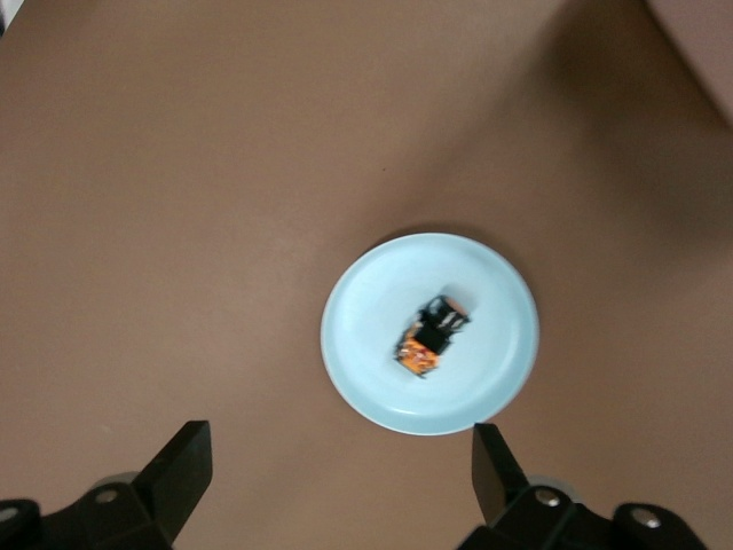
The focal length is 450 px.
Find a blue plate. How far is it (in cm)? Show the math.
Position in the image: (487, 361)
Edge pixels: (321, 334), (537, 334)
Apparent size = 537 - 321 = 216 px
Real size: about 18.7 cm
Depth = focal length * real size / apparent size = 450 * 18.7 / 216 = 39.0 cm
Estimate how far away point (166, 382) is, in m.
0.420
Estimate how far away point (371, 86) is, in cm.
35.7
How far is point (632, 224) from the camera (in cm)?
37.5
